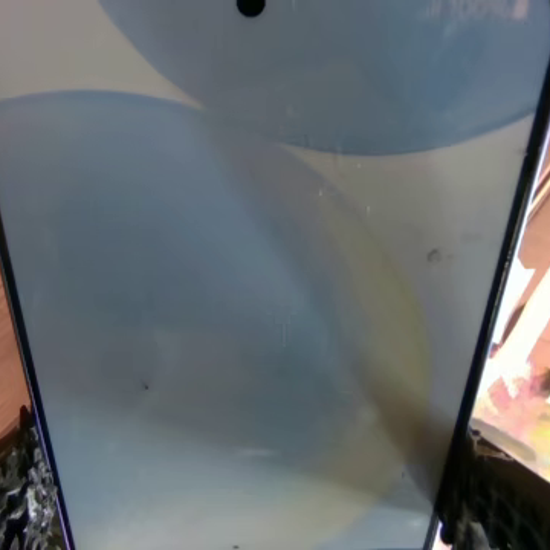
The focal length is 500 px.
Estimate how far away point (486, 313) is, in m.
0.07
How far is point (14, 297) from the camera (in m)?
0.07
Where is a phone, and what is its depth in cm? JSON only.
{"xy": [260, 158], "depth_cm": 6.5}
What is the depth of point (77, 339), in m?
0.08
